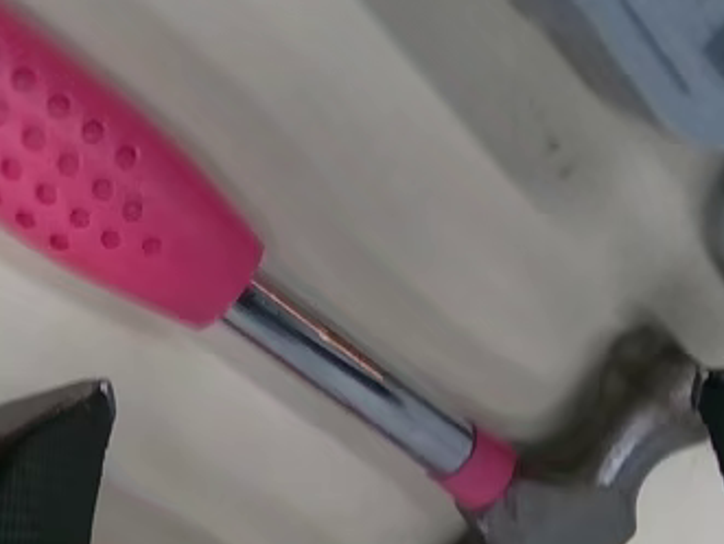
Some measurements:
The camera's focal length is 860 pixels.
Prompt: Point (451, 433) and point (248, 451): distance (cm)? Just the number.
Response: 3.0

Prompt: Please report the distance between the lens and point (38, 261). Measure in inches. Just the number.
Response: 4.2

